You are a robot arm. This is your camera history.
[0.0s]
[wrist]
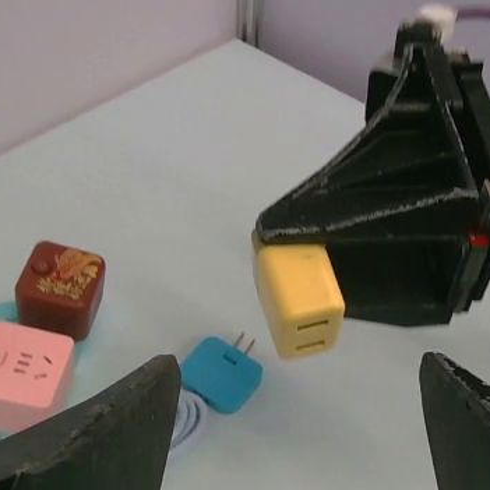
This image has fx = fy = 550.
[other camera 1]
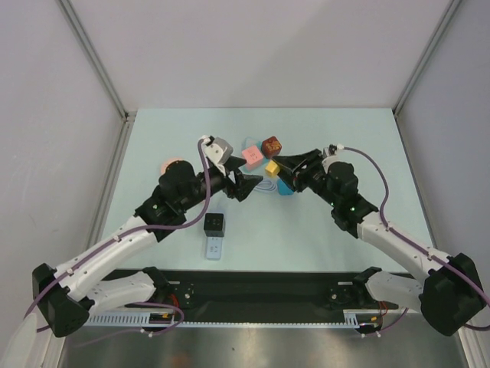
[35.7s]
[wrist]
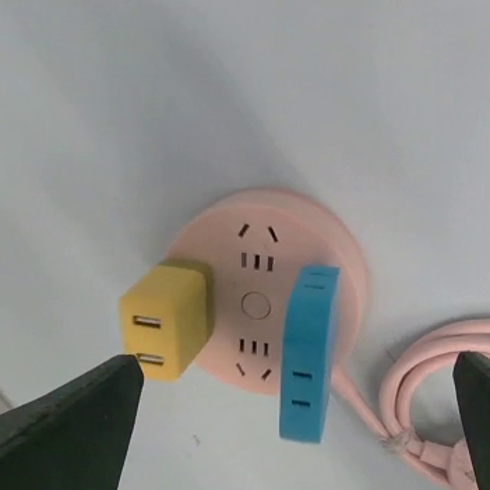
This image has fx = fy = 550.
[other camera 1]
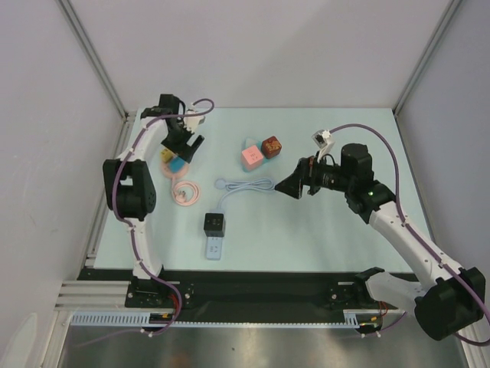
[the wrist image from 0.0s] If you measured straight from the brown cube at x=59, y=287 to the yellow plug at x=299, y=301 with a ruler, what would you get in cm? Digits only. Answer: 28.7
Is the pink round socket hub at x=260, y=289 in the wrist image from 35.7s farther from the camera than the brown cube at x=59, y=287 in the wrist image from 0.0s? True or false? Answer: False.
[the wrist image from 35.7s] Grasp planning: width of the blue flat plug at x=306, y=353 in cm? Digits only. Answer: 1.8
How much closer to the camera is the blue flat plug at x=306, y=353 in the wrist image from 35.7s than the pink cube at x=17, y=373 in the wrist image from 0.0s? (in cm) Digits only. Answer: 17.3
